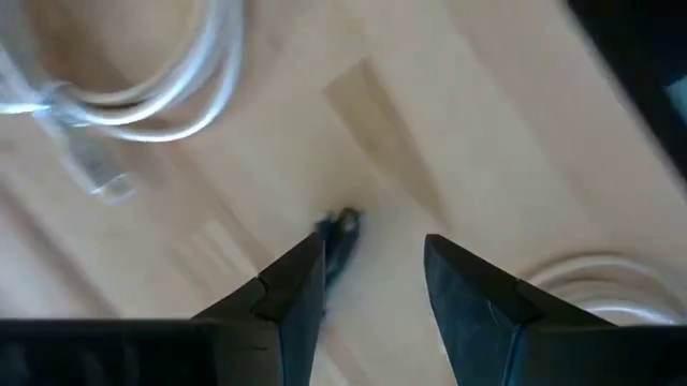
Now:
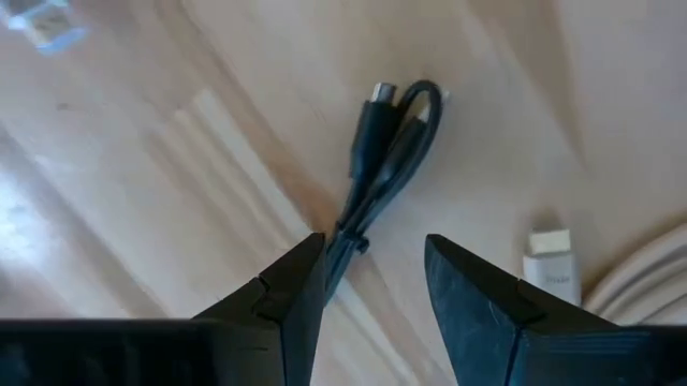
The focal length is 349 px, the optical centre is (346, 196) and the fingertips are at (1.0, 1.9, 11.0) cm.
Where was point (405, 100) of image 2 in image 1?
[339, 219]
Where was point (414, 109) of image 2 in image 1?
[344, 225]
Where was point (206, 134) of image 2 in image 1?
[213, 249]
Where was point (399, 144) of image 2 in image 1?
[338, 246]
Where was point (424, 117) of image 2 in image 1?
[349, 229]
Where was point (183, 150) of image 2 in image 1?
[196, 260]
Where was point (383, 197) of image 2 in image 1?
[333, 281]
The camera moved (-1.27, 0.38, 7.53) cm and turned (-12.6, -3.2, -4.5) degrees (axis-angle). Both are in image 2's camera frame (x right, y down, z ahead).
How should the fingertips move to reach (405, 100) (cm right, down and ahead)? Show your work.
Same point in image 1: (339, 219)
Lens distortion: small
Corrected for the turn = (339, 219) rotated by (12.6, 3.2, 4.5) degrees = (360, 142)
Parallax in x = 360 - 405 = -45 px
Pixels from centre = 360 - 346 = 14 px
Depth = (focal length × move right - pixels from centre × move ahead) / parallax = (349 × (-1.27) - 14 × 7.53) / (-45) = (-443.23 - 105.42) / (-45) = -548.65 / (-45) = 12.2 cm
Right of the camera = (x - centre x) × depth / focal length = (405 - 346) × 12.2 / 349 = 2.1 cm
Down from the camera = (y - centre y) × depth / focal length = (100 - 196) × 12.2 / 349 = -3.4 cm
From the fingertips = (right, down, depth) - fingertips = (2.1, -3.4, 12.2) - (1.0, 1.9, 11.0) = (1.1, -5.3, 1.2) cm
Between the fingers? no
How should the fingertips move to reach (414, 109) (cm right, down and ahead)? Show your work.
Same point in image 1: (344, 225)
Lens distortion: small
Corrected for the turn = (344, 225) rotated by (12.6, 3.2, 4.5) degrees = (364, 148)
Parallax in x = 364 - 414 = -50 px
Pixels from centre = 364 - 346 = 18 px
Depth = (focal length × move right - pixels from centre × move ahead) / parallax = (349 × (-1.27) - 18 × 7.53) / (-50) = (-443.23 - 135.54) / (-50) = -578.77 / (-50) = 11.6 cm
Right of the camera = (x - centre x) × depth / focal length = (414 - 346) × 11.6 / 349 = 2.3 cm
Down from the camera = (y - centre y) × depth / focal length = (109 - 196) × 11.6 / 349 = -2.9 cm
From the fingertips = (right, down, depth) - fingertips = (2.3, -2.9, 11.6) - (1.0, 1.9, 11.0) = (1.3, -4.8, 0.6) cm
Between the fingers? no
